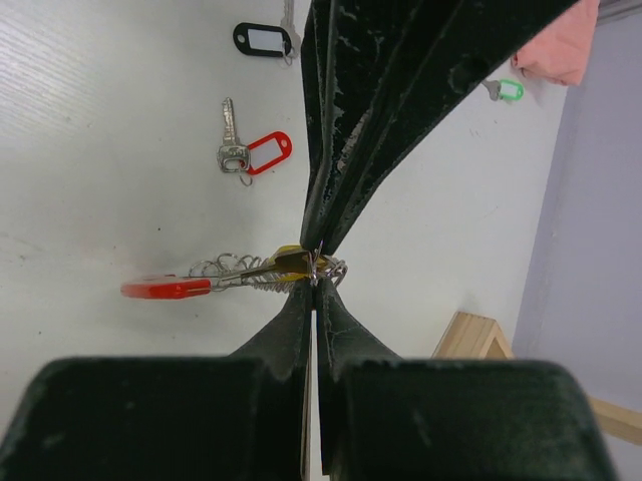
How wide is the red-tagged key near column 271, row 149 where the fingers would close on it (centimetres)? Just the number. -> 2.2
